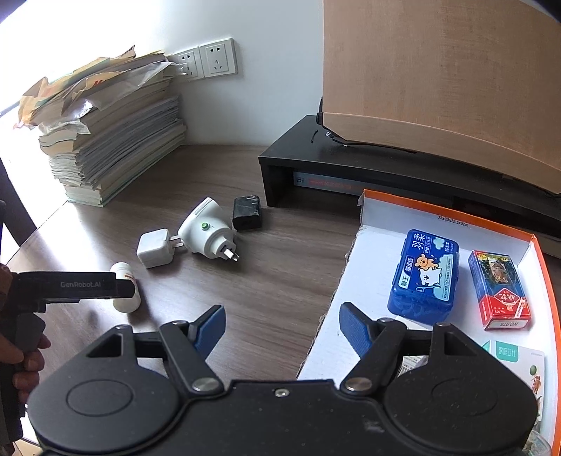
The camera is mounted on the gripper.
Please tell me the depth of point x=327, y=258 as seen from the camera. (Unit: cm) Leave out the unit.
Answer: 28.2
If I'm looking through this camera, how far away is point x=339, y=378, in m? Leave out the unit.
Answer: 0.184
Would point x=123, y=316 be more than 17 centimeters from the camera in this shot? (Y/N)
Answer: Y
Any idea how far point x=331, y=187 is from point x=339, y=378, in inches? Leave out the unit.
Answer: 10.4
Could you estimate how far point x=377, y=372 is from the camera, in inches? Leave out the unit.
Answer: 2.4
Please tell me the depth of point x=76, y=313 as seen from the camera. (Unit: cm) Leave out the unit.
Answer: 25.1
